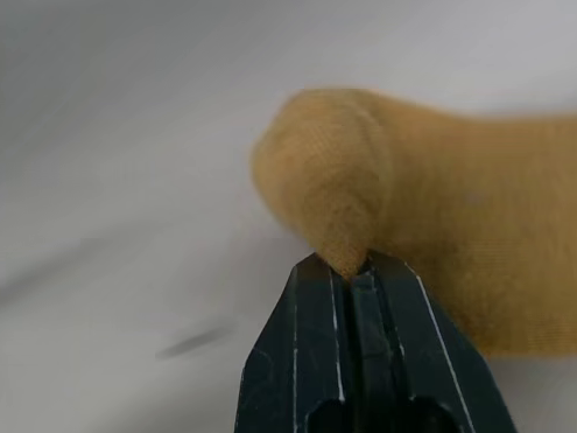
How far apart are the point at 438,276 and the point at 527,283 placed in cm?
1.9

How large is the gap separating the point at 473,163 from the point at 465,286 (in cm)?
3.1

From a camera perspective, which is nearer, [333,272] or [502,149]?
[333,272]

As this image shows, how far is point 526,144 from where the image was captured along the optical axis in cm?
11.2

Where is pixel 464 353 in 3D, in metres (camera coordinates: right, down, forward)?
(0.024, 0.019, 0.062)

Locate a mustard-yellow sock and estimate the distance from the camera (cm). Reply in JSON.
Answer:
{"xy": [491, 237], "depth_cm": 9.9}

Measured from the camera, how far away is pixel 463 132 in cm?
11.4

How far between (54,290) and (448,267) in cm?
9.5

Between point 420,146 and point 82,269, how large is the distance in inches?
3.57

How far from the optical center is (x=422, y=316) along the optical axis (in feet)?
0.219

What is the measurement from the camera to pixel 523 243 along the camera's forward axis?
0.321 feet

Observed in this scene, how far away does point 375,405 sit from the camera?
0.061 metres

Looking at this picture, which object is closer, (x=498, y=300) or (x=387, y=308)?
(x=387, y=308)

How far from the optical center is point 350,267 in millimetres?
79

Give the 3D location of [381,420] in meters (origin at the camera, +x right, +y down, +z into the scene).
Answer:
(0.012, 0.027, 0.061)

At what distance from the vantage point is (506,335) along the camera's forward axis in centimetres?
9.0

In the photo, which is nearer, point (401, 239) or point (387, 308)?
point (387, 308)

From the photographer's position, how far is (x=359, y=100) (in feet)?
0.360
